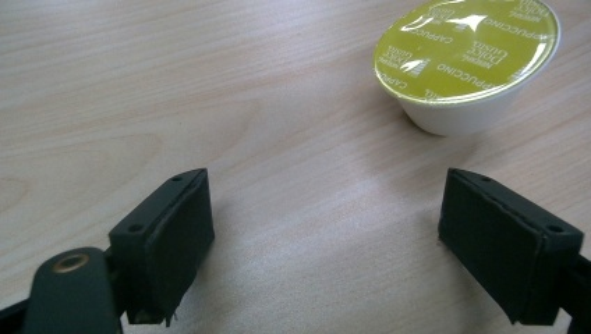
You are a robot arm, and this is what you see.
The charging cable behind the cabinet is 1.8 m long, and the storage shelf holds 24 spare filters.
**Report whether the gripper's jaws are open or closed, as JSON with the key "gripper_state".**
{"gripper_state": "open"}

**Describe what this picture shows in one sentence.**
Two black gripper jaws are spread apart over a light wood-grain surface, with a small white capsule with a shiny yellow-green cappuccino lid near the upper right.

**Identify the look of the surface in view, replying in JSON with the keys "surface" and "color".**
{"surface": "wood grain", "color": "light beige"}

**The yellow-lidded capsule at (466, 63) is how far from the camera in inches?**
3.9

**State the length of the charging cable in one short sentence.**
The charging cable is 1.8 m long.

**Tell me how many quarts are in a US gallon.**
Four quarts

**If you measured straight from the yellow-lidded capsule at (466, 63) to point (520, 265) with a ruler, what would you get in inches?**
2.6

